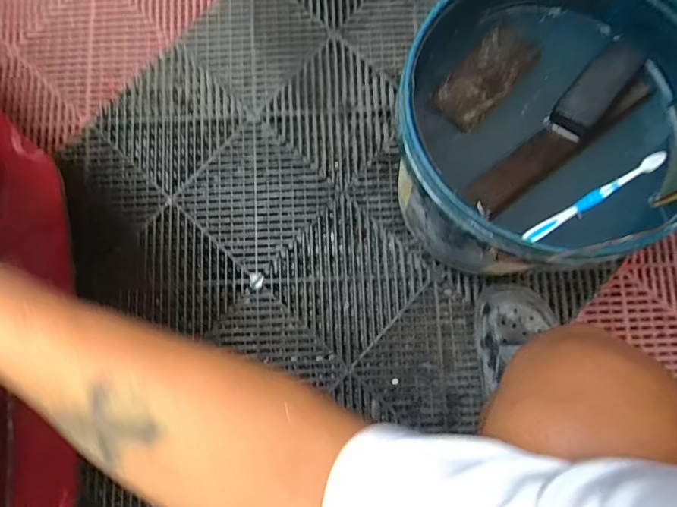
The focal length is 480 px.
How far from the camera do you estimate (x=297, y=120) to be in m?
0.816

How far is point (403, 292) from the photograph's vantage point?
0.755 metres

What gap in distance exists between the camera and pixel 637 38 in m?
0.532

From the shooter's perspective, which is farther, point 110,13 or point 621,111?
point 110,13

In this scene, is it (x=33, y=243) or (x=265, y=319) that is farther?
(x=265, y=319)

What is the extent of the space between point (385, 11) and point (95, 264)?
0.665 m

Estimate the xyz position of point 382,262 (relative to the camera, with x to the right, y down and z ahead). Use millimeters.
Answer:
(70, 15, 764)

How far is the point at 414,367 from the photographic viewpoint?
2.412 feet

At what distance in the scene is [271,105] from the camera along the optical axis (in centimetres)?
82.1

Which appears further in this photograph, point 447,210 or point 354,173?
point 354,173

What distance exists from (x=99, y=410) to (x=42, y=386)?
3.4cm

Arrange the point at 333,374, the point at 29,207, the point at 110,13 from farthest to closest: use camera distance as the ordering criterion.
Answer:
the point at 110,13, the point at 333,374, the point at 29,207

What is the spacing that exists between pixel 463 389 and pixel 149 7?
853 mm

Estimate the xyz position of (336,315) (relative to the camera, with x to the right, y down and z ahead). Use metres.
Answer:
(-0.003, 0.097, 0.749)

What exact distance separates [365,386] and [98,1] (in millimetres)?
832

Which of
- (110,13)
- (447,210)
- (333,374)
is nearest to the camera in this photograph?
(447,210)

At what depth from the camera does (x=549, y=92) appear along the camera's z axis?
1.736ft

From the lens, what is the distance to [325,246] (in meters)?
0.770

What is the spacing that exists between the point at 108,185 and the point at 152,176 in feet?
0.240

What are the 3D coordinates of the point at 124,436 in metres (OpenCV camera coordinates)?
(-0.118, 0.101, 0.263)

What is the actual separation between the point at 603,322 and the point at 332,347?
16.76 inches

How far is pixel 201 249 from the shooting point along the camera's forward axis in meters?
0.774

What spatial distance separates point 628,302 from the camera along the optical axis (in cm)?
75.0
